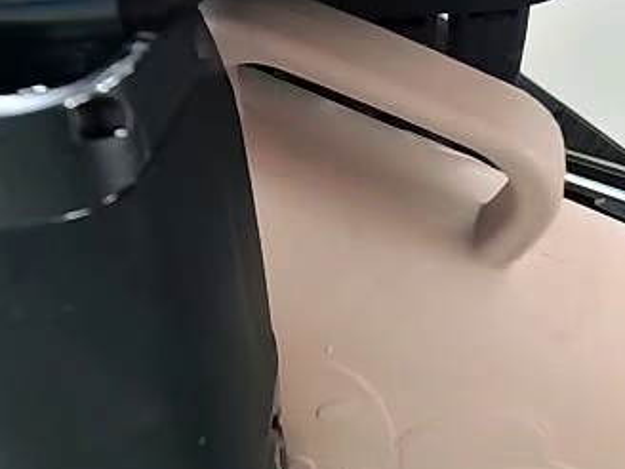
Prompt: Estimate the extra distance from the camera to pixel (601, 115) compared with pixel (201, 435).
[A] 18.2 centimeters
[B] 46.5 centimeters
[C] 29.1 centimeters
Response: C

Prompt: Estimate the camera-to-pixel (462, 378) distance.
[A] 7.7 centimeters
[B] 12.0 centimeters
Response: B

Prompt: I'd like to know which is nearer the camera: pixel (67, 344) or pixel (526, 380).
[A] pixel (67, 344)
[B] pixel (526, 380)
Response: A

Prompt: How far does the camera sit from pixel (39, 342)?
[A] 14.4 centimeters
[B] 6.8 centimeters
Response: B

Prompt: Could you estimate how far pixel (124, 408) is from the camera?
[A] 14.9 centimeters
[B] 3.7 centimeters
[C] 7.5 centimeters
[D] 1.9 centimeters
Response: C

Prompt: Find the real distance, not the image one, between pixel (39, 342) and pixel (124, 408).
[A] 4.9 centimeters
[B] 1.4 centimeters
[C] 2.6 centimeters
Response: B

